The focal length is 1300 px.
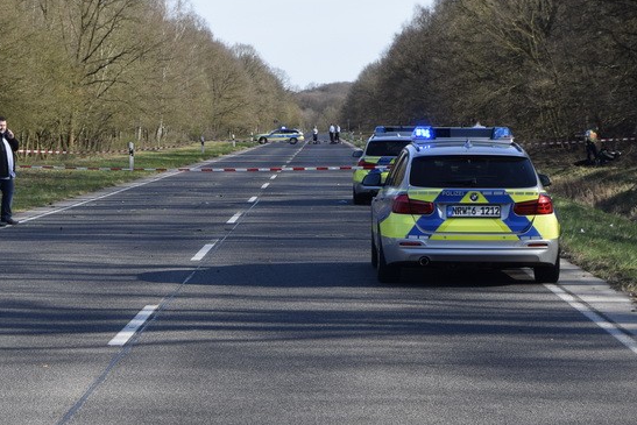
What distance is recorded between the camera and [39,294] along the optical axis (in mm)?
13420

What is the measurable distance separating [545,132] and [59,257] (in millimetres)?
46884

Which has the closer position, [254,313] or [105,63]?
[254,313]

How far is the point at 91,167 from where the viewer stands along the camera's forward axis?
5281cm

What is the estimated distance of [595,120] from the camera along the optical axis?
55.1 meters

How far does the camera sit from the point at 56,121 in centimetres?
5963

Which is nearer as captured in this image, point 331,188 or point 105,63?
point 331,188

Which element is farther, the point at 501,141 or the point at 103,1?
the point at 103,1

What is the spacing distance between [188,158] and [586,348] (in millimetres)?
61333

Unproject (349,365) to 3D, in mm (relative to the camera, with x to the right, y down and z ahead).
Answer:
(222, 1084, 9344)

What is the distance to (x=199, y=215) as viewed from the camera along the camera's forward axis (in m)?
25.7

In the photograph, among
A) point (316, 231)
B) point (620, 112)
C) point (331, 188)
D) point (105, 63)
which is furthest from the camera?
point (105, 63)

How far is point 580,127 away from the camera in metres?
60.5

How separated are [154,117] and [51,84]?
2138 cm

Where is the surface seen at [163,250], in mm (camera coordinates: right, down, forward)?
(-2171, 538, 18211)

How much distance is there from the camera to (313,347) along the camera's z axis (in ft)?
33.2

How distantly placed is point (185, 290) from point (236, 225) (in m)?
9.44

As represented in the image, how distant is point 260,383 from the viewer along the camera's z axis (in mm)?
8621

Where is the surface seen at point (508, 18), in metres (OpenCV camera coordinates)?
(8.92, -9.14, 61.03)

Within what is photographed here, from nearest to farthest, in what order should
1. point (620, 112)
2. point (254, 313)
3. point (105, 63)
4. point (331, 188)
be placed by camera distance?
point (254, 313) < point (331, 188) < point (620, 112) < point (105, 63)

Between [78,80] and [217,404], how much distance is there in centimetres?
5708

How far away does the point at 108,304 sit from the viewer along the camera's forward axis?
12599 mm

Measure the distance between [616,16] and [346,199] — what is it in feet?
51.1
